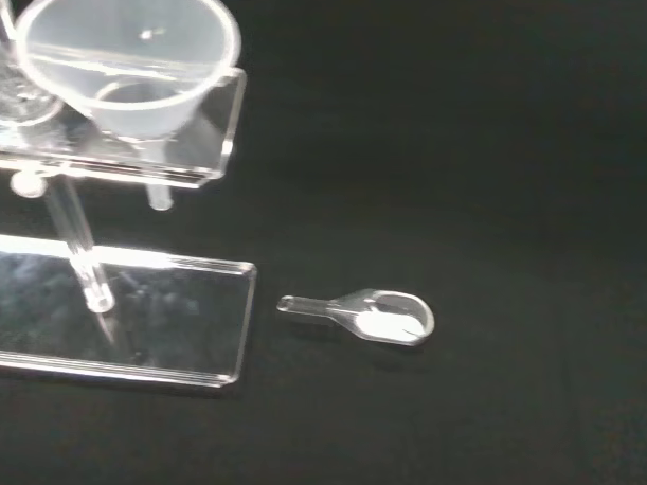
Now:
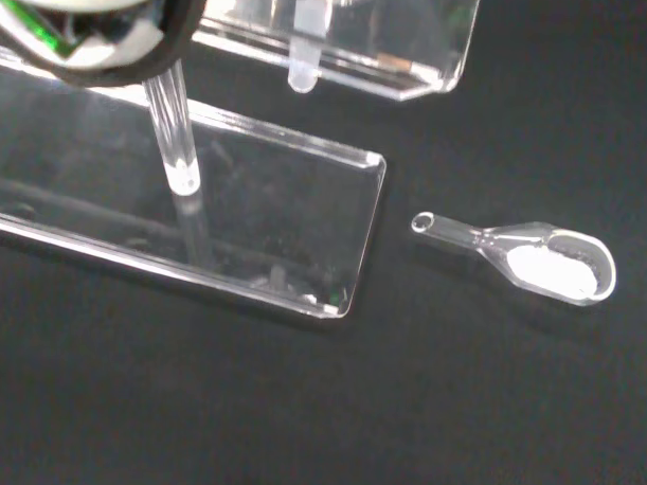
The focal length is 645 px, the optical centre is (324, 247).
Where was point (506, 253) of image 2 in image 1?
[350, 316]
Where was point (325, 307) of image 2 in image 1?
[219, 376]
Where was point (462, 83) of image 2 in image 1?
[307, 207]
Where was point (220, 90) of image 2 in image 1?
[125, 236]
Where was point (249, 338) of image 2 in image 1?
[160, 409]
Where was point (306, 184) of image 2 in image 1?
[196, 292]
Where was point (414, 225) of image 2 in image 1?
[279, 306]
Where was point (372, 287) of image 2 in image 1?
[254, 357]
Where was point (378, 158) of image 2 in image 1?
[250, 265]
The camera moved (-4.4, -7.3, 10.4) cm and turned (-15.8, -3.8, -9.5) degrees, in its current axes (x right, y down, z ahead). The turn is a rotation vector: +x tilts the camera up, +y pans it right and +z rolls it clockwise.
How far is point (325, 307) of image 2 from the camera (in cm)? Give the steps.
Same point in image 1: (219, 376)
Lens distortion: small
Without the rotation = (219, 376) rotated by (15.8, 3.8, 9.5) degrees = (259, 182)
Parallax in y = 182 - 307 = -125 px
Pixels from centre = 182 - 247 = -65 px
Depth = (focal length · move down - pixels from centre · move ahead) / parallax = (645 · (-7.3) - (-65) · 10.4) / (-125) = (-4708.5 - (-676)) / (-125) = -4032.5 / (-125) = 32.3 cm
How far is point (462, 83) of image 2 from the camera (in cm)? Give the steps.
Same point in image 1: (307, 207)
Lens distortion: small
Without the rotation = (307, 207) rotated by (15.8, 3.8, 9.5) degrees = (373, 22)
Parallax in x = 373 - 462 = -89 px
Pixels from centre = 373 - 324 = 49 px
Depth = (focal length · move right - pixels from centre · move ahead) / parallax = (645 · (-4.4) - 49 · 10.4) / (-89) = (-2838 - 509.6) / (-89) = -3347.6 / (-89) = 37.6 cm
